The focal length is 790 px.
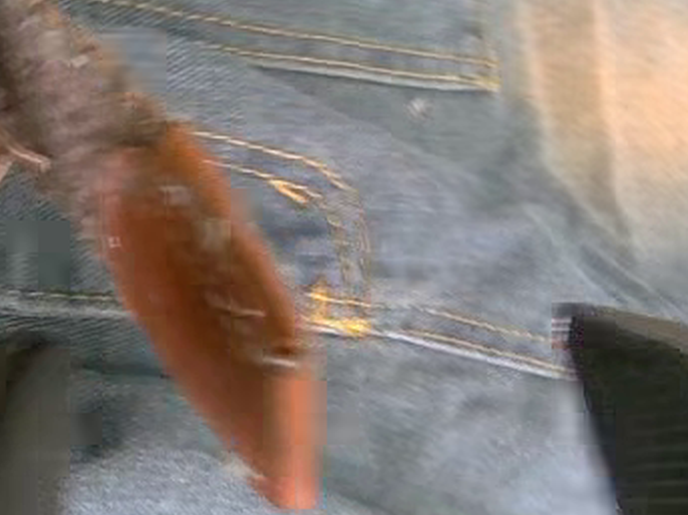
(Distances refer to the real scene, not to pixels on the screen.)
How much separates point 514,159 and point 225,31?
10.7cm

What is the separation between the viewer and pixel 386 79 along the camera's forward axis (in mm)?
230

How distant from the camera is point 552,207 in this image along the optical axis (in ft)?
0.864

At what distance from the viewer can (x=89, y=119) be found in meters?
0.088

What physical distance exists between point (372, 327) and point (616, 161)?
142 mm

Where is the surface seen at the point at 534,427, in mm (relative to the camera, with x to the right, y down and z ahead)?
(54, 50, 235)

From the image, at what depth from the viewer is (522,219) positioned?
246 millimetres

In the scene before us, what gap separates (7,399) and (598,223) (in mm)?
239

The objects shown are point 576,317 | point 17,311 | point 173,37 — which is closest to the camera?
point 576,317

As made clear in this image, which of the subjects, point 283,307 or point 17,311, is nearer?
point 283,307

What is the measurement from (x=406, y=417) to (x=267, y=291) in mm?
133

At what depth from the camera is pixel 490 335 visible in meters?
0.224

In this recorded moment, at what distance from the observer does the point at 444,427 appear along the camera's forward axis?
21.5 centimetres

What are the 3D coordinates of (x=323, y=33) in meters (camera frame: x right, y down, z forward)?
(-0.006, -0.060, 0.217)

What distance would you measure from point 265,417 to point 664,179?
270 mm

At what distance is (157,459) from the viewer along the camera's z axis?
15.7 centimetres

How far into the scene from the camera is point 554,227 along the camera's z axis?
257mm

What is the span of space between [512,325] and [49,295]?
0.132 meters

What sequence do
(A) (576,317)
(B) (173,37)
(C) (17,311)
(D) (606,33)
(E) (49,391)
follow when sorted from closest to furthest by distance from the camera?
(E) (49,391) < (A) (576,317) < (C) (17,311) < (B) (173,37) < (D) (606,33)

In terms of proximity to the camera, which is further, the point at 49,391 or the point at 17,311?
the point at 17,311

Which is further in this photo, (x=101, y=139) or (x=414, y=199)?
(x=414, y=199)

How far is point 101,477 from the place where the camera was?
0.149 m

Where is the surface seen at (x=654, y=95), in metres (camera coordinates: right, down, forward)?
(0.118, -0.062, 0.329)
